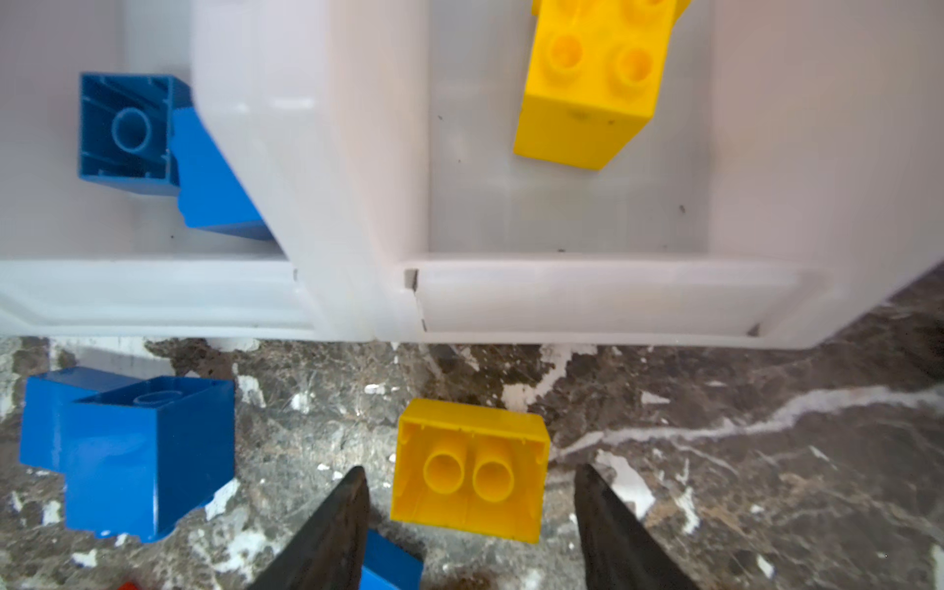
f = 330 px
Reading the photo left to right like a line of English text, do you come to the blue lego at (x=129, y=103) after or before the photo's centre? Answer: before
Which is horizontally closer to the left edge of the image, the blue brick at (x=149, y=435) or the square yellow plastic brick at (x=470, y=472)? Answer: the blue brick
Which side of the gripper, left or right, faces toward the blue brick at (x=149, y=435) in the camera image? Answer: left
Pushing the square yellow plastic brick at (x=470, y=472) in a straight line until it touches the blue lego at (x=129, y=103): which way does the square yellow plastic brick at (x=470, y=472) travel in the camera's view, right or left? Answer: left
